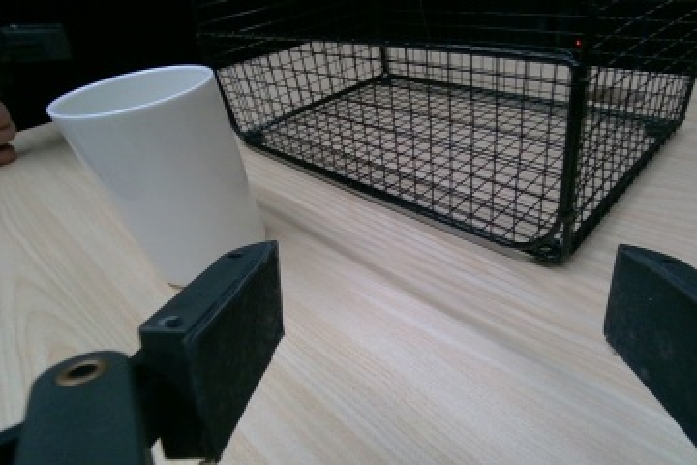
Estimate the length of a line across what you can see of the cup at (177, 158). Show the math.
Actual size ≈ 6.2 cm
Edge pixels: (113, 196), (230, 128)
Apparent size = √((230 - 113)² + (196 - 128)²) = 135 px
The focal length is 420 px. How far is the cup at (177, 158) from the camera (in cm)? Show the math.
Distance = focal length · actual size / apparent size = 420 · 6.2 / 135 = 19.3 cm
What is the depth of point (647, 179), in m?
0.28
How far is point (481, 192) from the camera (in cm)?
28.5
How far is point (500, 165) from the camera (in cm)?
31.2
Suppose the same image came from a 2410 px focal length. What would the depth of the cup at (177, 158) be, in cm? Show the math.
Distance = focal length · actual size / apparent size = 2410 · 6.2 / 135 = 110.7 cm
